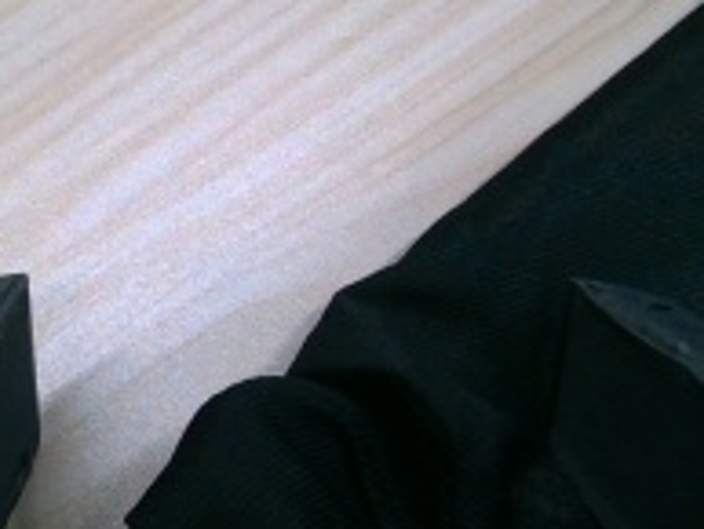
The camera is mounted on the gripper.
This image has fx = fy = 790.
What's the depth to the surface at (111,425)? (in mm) Around 102 mm.
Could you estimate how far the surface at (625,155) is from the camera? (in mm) Roughly 125 mm from the viewpoint.
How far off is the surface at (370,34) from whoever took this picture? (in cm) Estimated at 14.7 cm.
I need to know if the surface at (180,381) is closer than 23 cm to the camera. Yep
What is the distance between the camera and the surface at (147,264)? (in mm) The camera is 115 mm from the surface at (147,264).
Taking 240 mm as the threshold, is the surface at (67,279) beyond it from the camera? Nope
